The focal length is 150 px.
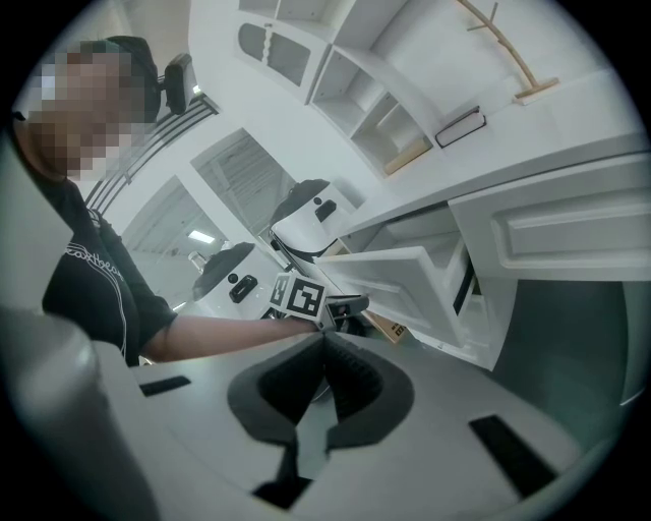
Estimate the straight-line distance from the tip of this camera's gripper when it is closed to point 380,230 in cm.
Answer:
53.4

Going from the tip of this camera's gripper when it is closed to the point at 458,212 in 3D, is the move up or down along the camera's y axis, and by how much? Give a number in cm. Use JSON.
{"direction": "up", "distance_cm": 11.4}

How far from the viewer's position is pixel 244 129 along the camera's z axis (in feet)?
4.890

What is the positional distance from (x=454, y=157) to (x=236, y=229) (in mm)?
1710

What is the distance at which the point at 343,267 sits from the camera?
32.8 centimetres

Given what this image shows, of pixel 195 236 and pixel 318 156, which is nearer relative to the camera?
pixel 318 156

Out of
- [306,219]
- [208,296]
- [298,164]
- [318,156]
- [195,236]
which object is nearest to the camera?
[208,296]

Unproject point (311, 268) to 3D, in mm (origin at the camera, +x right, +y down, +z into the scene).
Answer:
(-87, 58, 1008)

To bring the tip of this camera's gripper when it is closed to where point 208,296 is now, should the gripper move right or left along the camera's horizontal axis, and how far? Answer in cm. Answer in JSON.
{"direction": "left", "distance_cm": 60.2}

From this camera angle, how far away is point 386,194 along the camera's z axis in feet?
1.258

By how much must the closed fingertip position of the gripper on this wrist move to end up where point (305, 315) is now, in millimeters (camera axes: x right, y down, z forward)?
(-23, 36, 125)

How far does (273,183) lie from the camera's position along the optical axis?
3744 mm

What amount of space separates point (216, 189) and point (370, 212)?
3021 millimetres

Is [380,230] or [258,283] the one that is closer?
[380,230]

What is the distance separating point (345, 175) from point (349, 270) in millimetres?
1001

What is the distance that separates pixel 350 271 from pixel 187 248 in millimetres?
4130

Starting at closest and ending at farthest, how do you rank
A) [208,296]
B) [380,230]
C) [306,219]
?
[380,230], [208,296], [306,219]

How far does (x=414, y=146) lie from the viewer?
425 mm

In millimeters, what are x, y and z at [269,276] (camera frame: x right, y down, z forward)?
(-322, 98, 851)

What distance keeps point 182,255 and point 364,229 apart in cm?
419.1

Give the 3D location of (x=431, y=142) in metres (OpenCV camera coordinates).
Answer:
(0.359, -0.392, 0.380)

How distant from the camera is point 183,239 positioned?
252.7cm

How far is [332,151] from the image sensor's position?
0.966m

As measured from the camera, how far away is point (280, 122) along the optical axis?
104.9 cm

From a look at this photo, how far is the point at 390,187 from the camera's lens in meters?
0.417

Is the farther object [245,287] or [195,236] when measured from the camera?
[195,236]

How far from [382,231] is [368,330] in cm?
78.5
